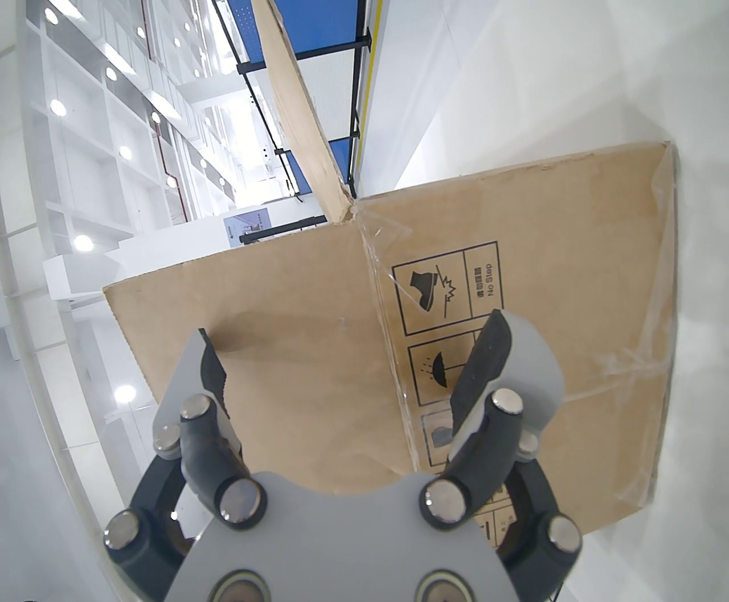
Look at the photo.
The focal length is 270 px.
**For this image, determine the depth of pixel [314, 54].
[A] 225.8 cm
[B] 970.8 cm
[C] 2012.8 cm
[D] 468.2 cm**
[A]

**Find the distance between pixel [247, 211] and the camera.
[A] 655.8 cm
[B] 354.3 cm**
[B]

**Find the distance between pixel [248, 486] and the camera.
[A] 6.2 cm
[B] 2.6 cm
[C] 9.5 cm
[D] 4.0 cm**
[A]

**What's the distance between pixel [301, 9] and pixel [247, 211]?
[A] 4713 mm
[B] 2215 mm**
[B]

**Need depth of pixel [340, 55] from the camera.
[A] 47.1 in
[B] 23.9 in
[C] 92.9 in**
[C]

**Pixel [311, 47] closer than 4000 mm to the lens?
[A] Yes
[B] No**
[A]

